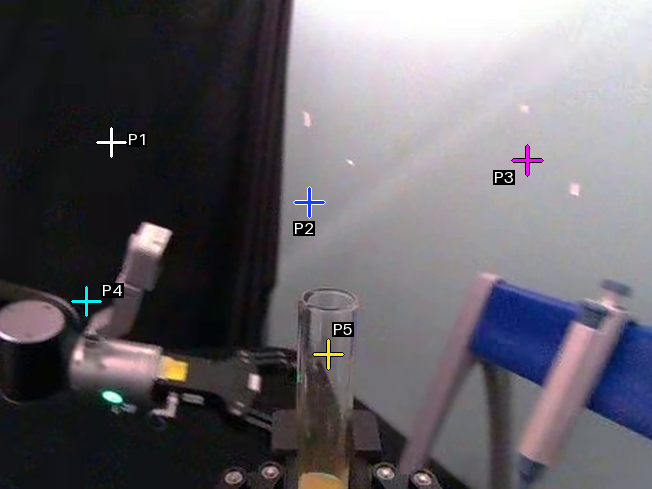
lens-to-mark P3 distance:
59.7cm.
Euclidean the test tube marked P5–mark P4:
98.7cm.
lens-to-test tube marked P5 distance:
13.9cm.
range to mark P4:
100.6cm.
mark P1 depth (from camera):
99.4cm.
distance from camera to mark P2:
103.7cm.
